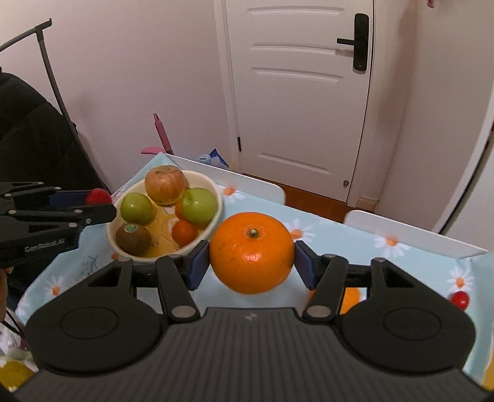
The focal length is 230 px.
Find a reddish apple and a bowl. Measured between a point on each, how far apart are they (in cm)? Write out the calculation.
Reddish apple: pixel (166, 185), depth ≈ 35.6 cm
Bowl: pixel (216, 213), depth ≈ 33.3 cm
Gap in the image plane ≈ 9.7 cm
Depth gap = 35.6 − 33.3 = 2.3 cm
Straight-line distance = √(gap in the image plane² + depth gap²) = √(9.7² + 2.3²) = 10.0 cm
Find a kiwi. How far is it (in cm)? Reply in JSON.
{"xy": [133, 238], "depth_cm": 29.7}
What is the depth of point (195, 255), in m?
0.11
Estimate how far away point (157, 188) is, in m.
0.35
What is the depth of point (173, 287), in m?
0.07
